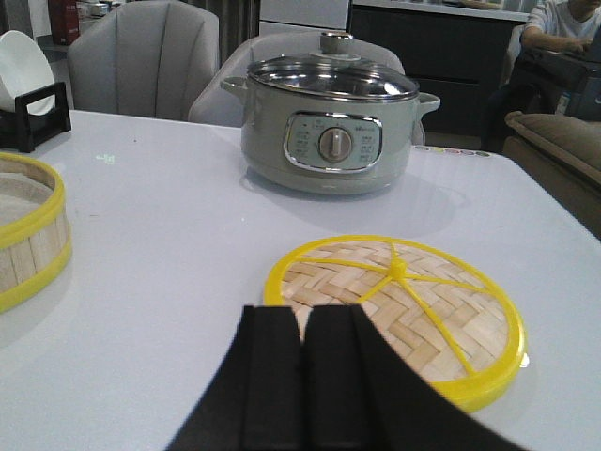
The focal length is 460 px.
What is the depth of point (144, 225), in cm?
51.2
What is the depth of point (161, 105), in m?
1.509
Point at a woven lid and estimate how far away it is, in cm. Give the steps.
Location: (441, 314)
Endpoints: (290, 253), (520, 362)
Span in pixels = sqrt((520 - 290)^2 + (362 - 253)^2) = 255 px
True span ≈ 21.2 cm
Depth = focal length * true span / span in pixels = 460 * 21.2 / 255 = 38.2 cm
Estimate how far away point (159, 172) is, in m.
0.653
